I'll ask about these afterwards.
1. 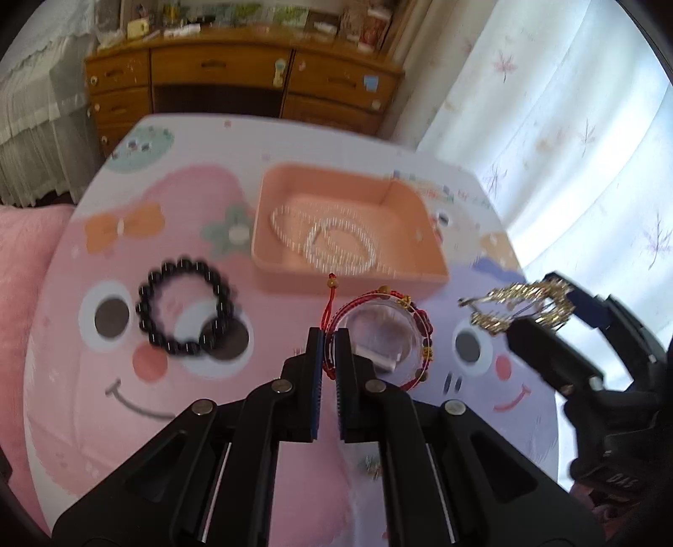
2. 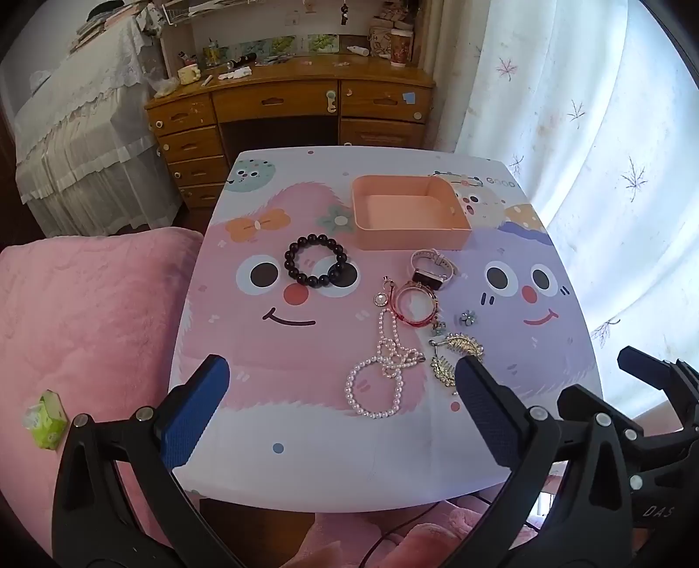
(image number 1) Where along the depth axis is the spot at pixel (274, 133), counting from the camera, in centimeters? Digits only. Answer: 36.1
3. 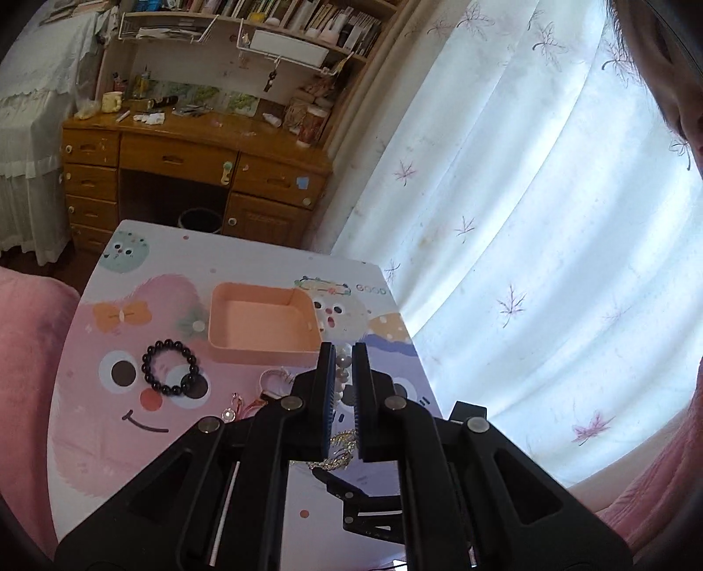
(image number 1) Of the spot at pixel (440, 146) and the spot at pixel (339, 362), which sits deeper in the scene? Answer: spot at pixel (440, 146)
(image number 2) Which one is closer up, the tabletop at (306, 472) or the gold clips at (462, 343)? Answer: tabletop
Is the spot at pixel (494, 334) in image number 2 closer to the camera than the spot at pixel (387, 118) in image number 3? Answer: yes
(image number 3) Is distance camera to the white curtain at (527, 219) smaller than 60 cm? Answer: yes
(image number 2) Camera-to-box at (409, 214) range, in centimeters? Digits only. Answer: 45.5
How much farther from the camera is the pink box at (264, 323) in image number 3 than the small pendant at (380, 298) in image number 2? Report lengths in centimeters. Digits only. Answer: 9.3
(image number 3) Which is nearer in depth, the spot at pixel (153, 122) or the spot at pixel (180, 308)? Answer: spot at pixel (180, 308)
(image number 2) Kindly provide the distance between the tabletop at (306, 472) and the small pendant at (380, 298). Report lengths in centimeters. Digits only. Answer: 24.7
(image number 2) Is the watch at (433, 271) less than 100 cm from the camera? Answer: yes
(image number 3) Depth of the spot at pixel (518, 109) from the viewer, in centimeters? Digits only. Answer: 36.5
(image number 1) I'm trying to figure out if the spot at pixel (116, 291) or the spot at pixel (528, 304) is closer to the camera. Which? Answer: spot at pixel (528, 304)
